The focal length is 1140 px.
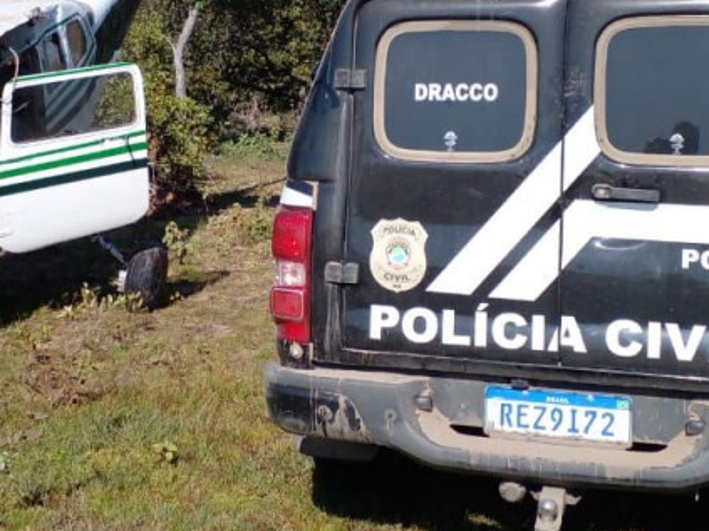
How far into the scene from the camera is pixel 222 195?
579 inches

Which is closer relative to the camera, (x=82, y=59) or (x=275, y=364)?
(x=275, y=364)

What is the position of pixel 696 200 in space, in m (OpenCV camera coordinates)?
(1.19, -0.24, 4.16)

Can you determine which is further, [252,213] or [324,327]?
[252,213]

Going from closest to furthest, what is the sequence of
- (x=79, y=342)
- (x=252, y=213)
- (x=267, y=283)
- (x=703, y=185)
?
(x=703, y=185)
(x=79, y=342)
(x=267, y=283)
(x=252, y=213)

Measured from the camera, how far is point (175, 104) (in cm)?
1306

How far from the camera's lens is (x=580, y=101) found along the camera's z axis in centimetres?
425

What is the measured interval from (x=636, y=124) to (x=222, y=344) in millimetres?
4371

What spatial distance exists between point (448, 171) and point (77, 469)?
7.77 ft

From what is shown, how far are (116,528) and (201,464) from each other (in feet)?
2.70

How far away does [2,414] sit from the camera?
6229 mm

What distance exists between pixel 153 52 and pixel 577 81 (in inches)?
630

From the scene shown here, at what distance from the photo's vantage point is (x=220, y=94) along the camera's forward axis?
2496cm

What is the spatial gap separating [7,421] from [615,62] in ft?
12.3

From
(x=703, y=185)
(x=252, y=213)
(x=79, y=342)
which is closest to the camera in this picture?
(x=703, y=185)

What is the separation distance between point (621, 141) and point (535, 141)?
30cm

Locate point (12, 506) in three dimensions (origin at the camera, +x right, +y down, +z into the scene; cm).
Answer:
(-148, 104, 495)

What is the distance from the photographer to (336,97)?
446 centimetres

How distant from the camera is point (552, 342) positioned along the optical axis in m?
4.29

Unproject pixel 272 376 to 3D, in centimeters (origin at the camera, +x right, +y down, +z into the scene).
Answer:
(-33, 43, 455)

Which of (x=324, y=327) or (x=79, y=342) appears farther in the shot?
(x=79, y=342)

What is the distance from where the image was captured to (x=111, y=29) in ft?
38.2

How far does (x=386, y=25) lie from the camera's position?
4429mm
